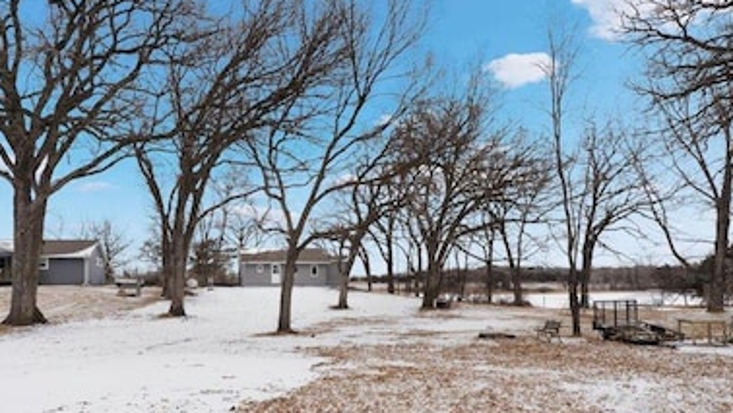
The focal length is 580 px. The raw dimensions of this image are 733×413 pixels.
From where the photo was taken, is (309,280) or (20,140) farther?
(309,280)

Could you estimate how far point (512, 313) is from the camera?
1085 inches

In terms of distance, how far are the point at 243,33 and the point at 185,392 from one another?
12.0 m

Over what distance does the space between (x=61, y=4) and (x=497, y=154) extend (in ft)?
58.0

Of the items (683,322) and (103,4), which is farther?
(683,322)

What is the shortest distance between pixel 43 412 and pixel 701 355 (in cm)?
1275

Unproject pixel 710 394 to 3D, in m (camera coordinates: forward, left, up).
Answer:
(8.57, -4.96, -2.75)

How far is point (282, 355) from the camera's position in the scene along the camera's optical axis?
39.1 feet

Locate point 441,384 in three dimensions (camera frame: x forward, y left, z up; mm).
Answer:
(8851, -1136, -2775)

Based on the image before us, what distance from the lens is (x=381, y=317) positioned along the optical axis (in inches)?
950

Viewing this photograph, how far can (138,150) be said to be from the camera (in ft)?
54.0

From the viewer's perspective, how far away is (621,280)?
3204 inches

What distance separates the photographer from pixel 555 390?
8702 mm

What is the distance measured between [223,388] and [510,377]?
4840mm

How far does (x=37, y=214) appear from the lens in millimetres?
16487

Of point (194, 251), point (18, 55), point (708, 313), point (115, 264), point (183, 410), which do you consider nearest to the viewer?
point (183, 410)

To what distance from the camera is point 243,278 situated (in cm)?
5539

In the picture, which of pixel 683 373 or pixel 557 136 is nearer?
pixel 683 373

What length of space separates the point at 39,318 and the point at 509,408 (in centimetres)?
1531

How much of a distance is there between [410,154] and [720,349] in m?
9.22

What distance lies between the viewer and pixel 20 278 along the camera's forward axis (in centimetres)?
1629

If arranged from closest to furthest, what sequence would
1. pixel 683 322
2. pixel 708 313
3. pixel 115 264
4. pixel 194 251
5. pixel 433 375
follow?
1. pixel 433 375
2. pixel 683 322
3. pixel 708 313
4. pixel 194 251
5. pixel 115 264

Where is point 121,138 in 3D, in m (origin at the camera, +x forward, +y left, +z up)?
(15.31, 6.66, 1.82)
